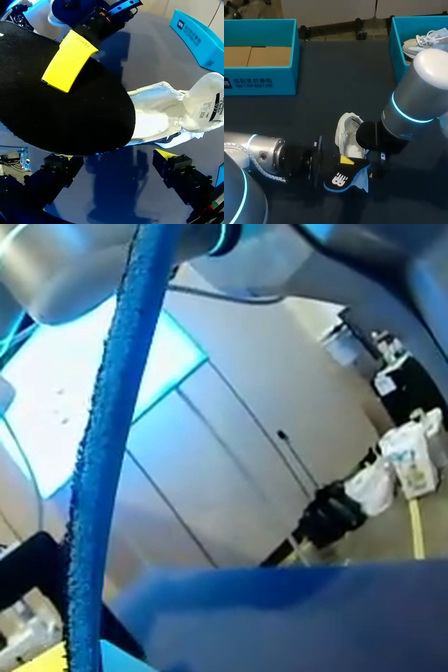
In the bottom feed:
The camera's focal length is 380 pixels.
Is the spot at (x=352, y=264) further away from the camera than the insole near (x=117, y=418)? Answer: yes
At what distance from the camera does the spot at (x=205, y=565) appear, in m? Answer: about 2.182 m
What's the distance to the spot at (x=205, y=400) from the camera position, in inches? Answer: about 95.2 in
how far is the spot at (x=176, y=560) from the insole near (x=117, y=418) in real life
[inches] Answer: about 85.7 in
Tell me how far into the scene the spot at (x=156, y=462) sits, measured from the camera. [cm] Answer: about 217.7 cm
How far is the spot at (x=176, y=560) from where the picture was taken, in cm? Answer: about 213.1 cm
